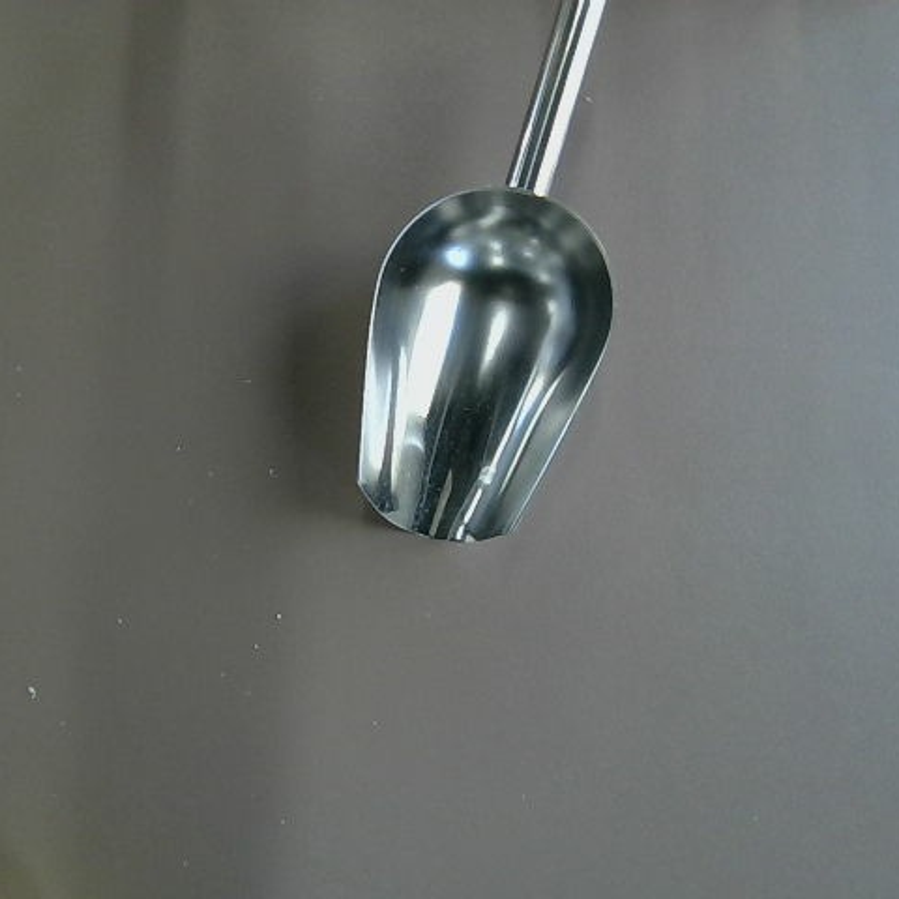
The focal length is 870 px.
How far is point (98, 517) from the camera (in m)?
0.387
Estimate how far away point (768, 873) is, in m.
0.360
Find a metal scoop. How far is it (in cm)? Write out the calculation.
Pixel: (493, 294)
Opposite edges: (394, 245), (610, 286)
Apparent size = √((610 − 394)² + (286 − 245)²) = 220 px
Physical size ≈ 8.8 cm
Depth = focal length × physical size / apparent size = 870 × 8.8 / 220 = 34.8 cm
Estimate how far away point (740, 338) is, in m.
0.385
